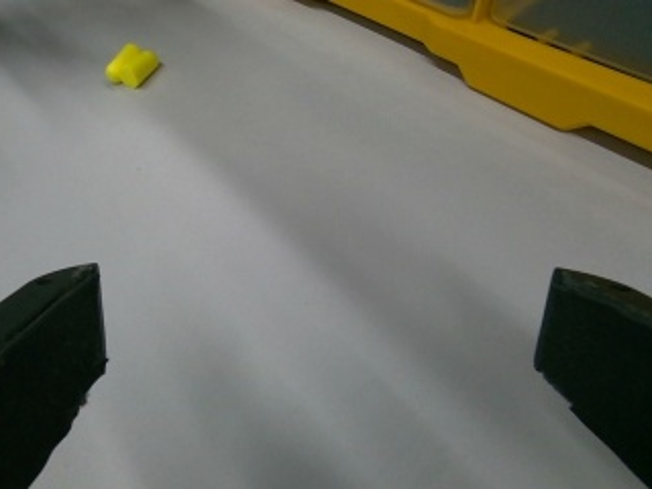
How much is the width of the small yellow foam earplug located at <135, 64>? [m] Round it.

Around 0.02 metres

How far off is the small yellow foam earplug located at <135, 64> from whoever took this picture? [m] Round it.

Around 0.24 metres

